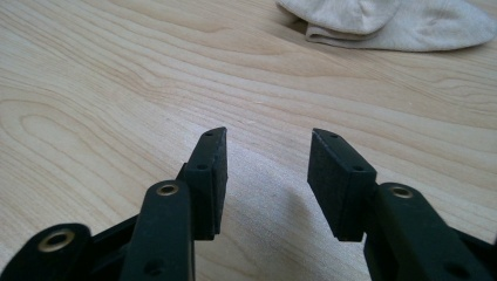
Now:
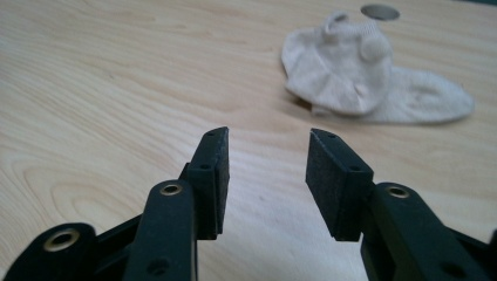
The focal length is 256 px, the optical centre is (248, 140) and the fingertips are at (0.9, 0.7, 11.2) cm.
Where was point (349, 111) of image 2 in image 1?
[351, 30]
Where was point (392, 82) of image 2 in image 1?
[402, 4]
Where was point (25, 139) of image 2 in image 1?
out of view
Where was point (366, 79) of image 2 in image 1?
out of view
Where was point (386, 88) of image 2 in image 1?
[396, 2]
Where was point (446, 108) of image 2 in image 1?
[464, 34]
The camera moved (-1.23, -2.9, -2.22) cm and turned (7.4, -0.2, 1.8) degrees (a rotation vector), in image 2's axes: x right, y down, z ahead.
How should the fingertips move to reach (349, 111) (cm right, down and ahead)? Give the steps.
Same point in image 1: (351, 30)
Lens distortion: small
Corrected for the turn = (351, 30) rotated by (-7.4, 0.2, -1.8) degrees = (344, 64)
Disparity in y = 64 - 111 = -47 px
Pixels from centre = 64 - 140 = -76 px
Depth = (focal length * move down - pixels from centre * move ahead) / disparity = (256 * (-2.9) - (-76) * (-2.22)) / (-47) = (-742.4 - 168.72) / (-47) = -911.12 / (-47) = 19.4 cm
Right of the camera = (x - centre x) * depth / focal length = (349 - 248) * 19.4 / 256 = 7.7 cm
Down from the camera = (y - centre y) * depth / focal length = (111 - 140) * 19.4 / 256 = -2.2 cm
From the fingertips = (right, down, depth) - fingertips = (7.7, -2.2, 19.4) - (0.9, 0.7, 11.2) = (6.8, -2.9, 8.2) cm
Would the fingertips close on that exact spot? no
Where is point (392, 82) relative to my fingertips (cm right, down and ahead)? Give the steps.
Same point in image 1: (402, 4)
Lens distortion: small
Corrected for the turn = (402, 4) rotated by (-7.4, 0.2, -1.8) degrees = (391, 39)
Disparity in y = 39 - 82 = -43 px
Pixels from centre = 39 - 140 = -101 px
Depth = (focal length * move down - pixels from centre * move ahead) / disparity = (256 * (-2.9) - (-101) * (-2.22)) / (-43) = (-742.4 - 224.22) / (-43) = -966.62 / (-43) = 22.5 cm
Right of the camera = (x - centre x) * depth / focal length = (392 - 248) * 22.5 / 256 = 12.7 cm
Down from the camera = (y - centre y) * depth / focal length = (82 - 140) * 22.5 / 256 = -5.1 cm
From the fingertips = (right, down, depth) - fingertips = (12.7, -5.1, 22.5) - (0.9, 0.7, 11.2) = (11.8, -5.8, 11.3) cm
Would the fingertips close on that exact spot? no
